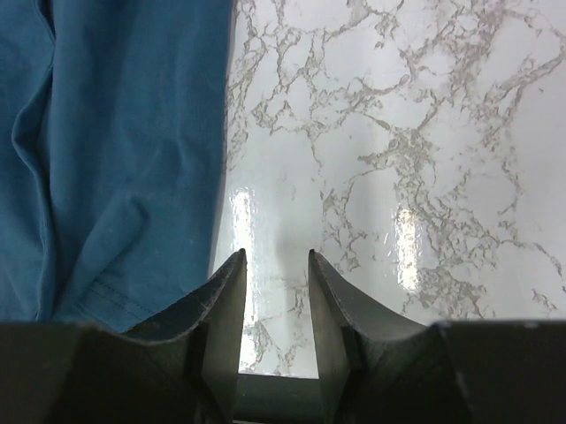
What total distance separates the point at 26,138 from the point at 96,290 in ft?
0.312

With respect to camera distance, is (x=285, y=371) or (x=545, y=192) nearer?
(x=545, y=192)

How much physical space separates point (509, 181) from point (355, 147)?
71 mm

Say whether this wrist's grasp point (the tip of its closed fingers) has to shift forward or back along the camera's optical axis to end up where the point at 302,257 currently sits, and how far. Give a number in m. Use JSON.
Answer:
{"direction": "forward", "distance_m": 0.029}

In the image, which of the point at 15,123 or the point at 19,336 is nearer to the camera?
the point at 19,336

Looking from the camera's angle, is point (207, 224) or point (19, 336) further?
point (207, 224)

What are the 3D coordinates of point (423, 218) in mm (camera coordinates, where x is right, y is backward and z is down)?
(68, -165, 3)

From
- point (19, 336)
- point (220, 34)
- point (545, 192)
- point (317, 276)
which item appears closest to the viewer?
point (19, 336)

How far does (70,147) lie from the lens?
7.37 inches

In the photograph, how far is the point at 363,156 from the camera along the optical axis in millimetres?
170

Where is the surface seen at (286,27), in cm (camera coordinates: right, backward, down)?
(0.2, -17.6, -9.5)

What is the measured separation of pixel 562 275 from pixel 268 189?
14.1 centimetres

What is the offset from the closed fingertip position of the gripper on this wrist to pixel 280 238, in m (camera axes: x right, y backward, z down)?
(0.002, -0.031, -0.008)

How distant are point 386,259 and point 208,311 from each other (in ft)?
0.357

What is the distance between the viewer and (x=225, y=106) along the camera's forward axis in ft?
0.604

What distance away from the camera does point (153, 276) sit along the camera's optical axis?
185 mm

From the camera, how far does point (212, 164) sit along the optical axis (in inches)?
7.13

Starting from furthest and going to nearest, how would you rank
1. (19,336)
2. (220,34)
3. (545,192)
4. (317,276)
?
(220,34)
(545,192)
(317,276)
(19,336)

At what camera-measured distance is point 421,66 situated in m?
0.163

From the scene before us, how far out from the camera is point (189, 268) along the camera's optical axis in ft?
0.602

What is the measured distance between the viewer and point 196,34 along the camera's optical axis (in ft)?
0.590

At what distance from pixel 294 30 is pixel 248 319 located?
15.2cm

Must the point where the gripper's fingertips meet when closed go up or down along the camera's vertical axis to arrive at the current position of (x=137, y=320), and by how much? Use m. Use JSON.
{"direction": "down", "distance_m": 0.038}

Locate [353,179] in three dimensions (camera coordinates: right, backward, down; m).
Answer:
(0.036, -0.171, -0.016)

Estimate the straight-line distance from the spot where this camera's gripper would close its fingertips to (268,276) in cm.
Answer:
3.6

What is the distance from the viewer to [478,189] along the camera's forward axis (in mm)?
159

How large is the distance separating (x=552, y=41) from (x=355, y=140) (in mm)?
94
